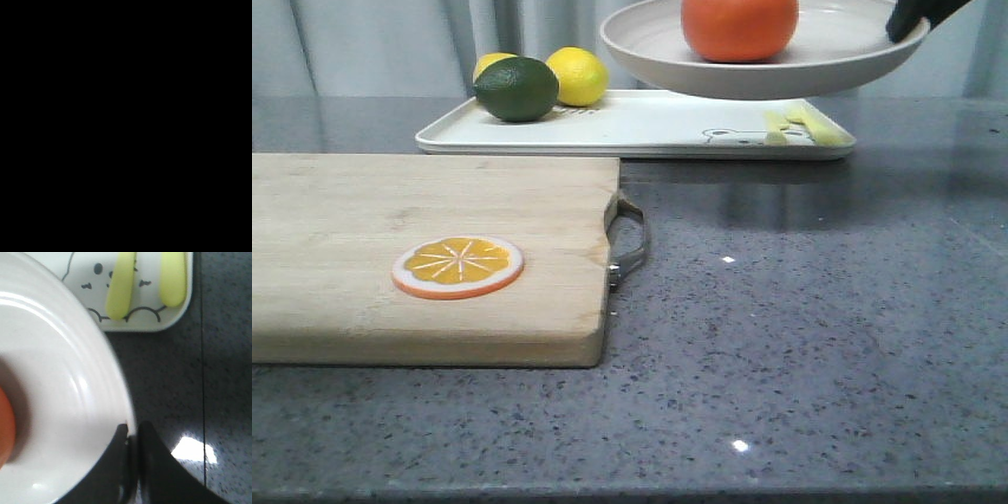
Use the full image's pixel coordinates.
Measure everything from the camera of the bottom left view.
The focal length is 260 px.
1. Please tell me the depth of the spot at [31, 341] as seen from the camera.
a. 0.149 m b. 0.302 m
a. 0.149 m
2. How far away from the viewer does the spot at [102, 397] sit?
a. 0.284 m b. 0.138 m
b. 0.138 m
3. What is the true 3D distance from the spot at [102, 397] to the spot at [148, 422]?
a. 0.034 m b. 0.069 m
a. 0.034 m
4. At what distance from the camera does the spot at [28, 385] appear?
a. 0.107 m b. 0.157 m c. 0.230 m
b. 0.157 m
5. camera to the spot at [227, 264] distance pls
a. 0.213 m b. 0.136 m
a. 0.213 m
6. In this picture, how far from the camera is the spot at [97, 336]?
a. 0.087 m b. 0.057 m c. 0.131 m
c. 0.131 m
